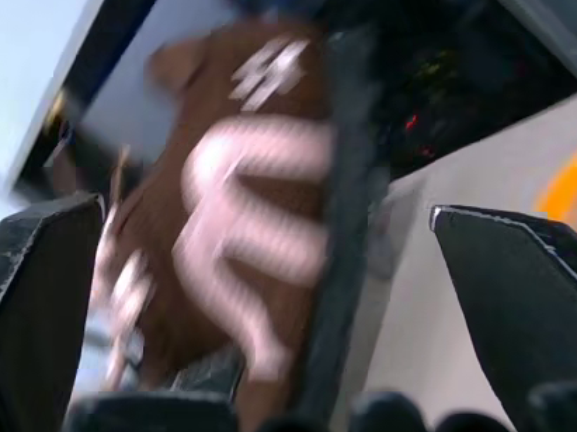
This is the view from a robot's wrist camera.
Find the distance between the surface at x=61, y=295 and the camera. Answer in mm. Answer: 77 millimetres.
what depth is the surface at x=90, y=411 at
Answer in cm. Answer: 4.9 centimetres.
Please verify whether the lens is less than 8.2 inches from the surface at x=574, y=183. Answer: Nope.
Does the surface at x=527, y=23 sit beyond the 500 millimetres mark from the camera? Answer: Yep.
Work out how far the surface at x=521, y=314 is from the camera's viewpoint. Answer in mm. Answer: 83 millimetres.
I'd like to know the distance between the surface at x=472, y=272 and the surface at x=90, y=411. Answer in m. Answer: 0.068 metres.
